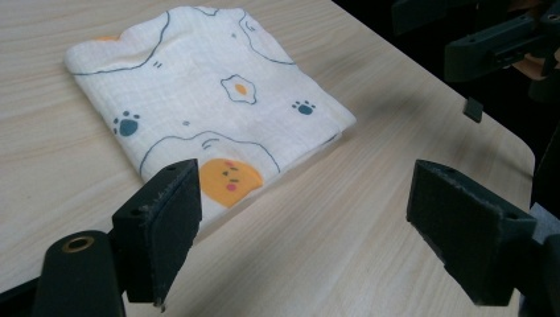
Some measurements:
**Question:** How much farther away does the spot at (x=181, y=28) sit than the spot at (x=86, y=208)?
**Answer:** 6.7cm

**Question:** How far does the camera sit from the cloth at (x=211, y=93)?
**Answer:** 19.1cm

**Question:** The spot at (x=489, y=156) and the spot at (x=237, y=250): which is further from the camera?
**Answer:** the spot at (x=489, y=156)

